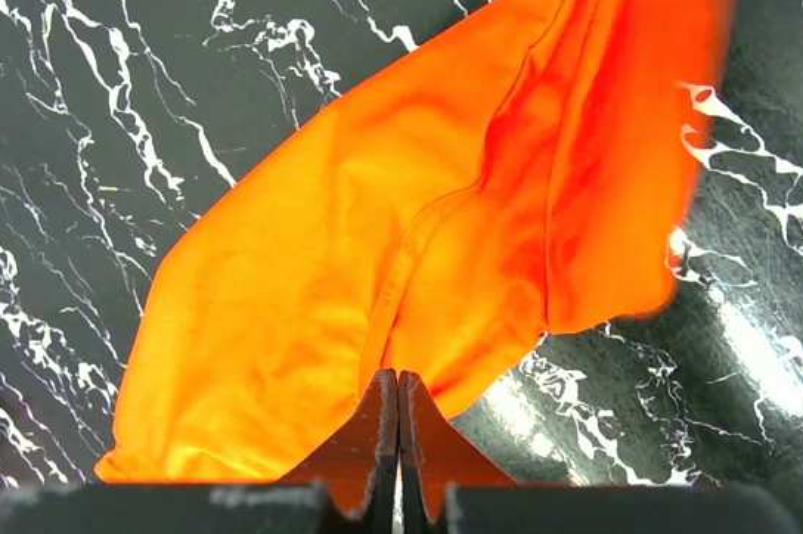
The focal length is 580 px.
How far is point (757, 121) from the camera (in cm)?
25.4
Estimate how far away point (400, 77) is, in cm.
29.5
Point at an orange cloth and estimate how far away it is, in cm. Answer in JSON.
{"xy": [489, 196], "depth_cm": 30.3}
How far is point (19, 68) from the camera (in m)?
0.413
